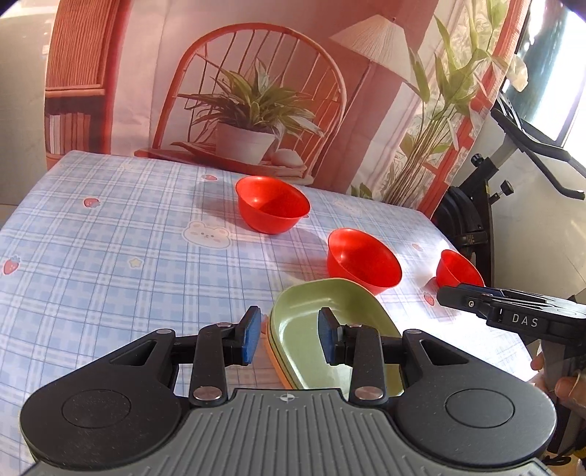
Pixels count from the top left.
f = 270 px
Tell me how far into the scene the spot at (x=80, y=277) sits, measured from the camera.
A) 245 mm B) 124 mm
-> A) 245 mm
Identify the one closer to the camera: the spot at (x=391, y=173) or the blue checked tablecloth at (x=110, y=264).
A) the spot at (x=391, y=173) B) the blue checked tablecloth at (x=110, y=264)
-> B) the blue checked tablecloth at (x=110, y=264)
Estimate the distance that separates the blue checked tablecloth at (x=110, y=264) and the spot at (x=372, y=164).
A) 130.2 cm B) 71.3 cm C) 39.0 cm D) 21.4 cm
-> B) 71.3 cm
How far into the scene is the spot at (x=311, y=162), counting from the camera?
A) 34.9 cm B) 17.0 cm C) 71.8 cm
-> C) 71.8 cm
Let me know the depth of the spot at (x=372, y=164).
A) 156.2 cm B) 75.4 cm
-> B) 75.4 cm
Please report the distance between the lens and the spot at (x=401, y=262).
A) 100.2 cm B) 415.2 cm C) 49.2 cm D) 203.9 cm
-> C) 49.2 cm
